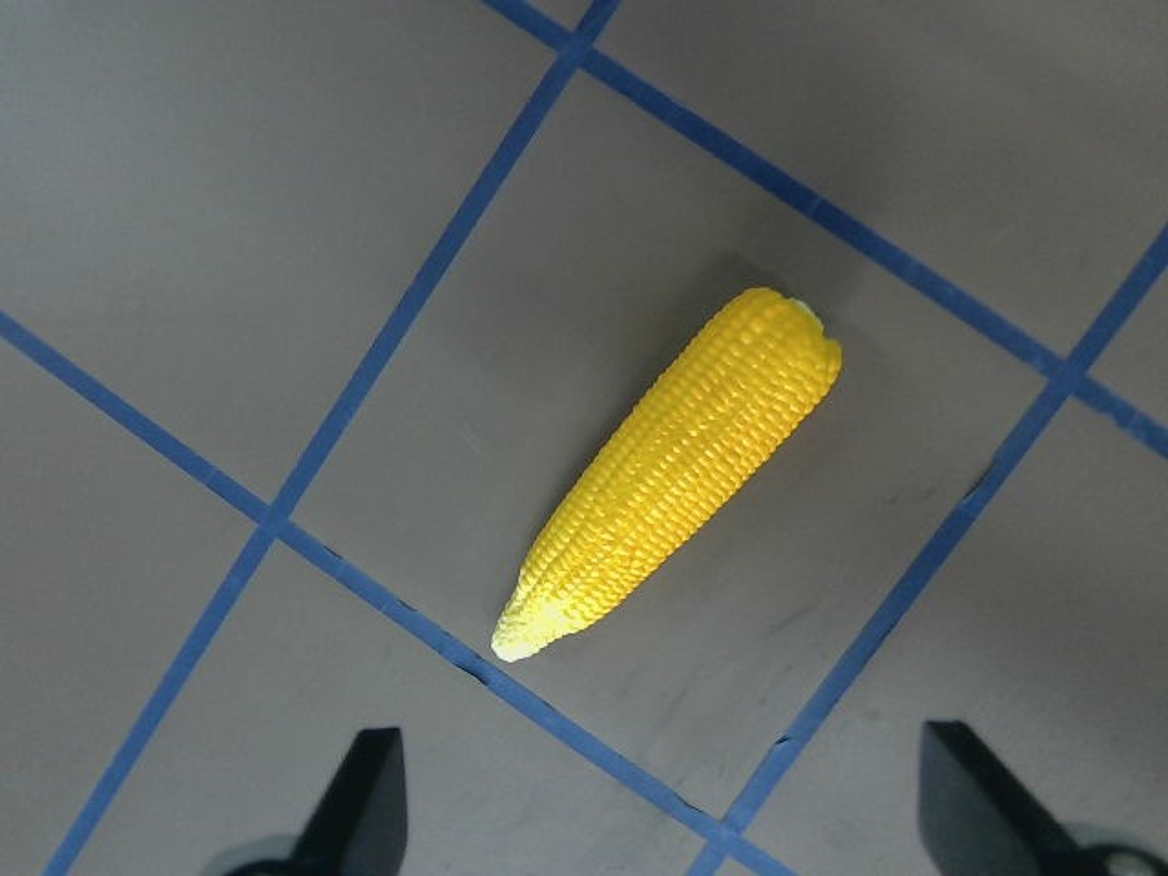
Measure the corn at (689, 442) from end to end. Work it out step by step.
Real size ~ 18.1 cm
Edges: (496, 653), (809, 312)
Apparent size = sqrt((809 - 496)**2 + (653 - 312)**2) = 463 px
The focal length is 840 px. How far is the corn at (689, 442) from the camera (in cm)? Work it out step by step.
Depth = focal length * real size / apparent size = 840 * 18.1 / 463 = 32.8 cm
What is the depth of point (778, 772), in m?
0.36
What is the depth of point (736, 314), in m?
0.31
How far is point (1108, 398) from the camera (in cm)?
33.3
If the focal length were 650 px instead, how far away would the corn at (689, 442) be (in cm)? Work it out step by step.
Depth = focal length * real size / apparent size = 650 * 18.1 / 463 = 25.4 cm
